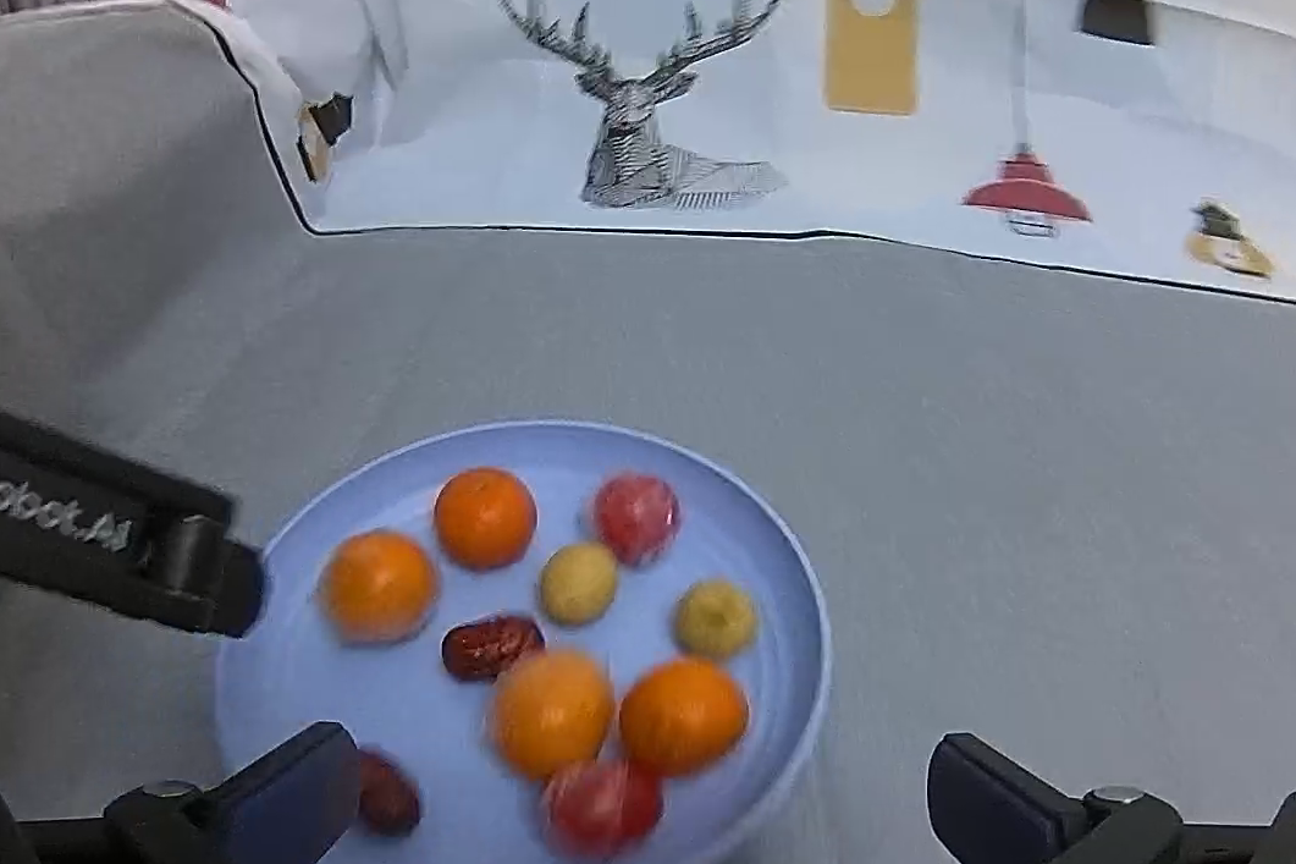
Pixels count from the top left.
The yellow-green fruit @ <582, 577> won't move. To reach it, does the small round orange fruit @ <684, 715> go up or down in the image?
up

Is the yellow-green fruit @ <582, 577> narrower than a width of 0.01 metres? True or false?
false

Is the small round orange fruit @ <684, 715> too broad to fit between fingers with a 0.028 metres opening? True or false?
true

